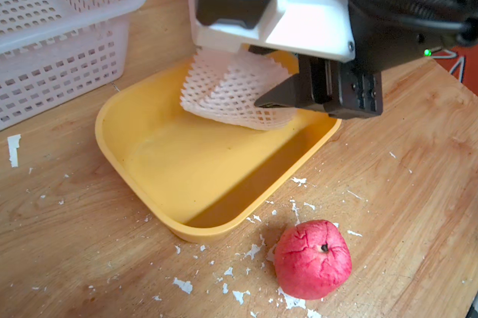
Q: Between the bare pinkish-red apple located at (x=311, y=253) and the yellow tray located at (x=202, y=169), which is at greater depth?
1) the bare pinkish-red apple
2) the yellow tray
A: 2
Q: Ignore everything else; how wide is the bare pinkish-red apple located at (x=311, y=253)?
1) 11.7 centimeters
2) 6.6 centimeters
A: 2
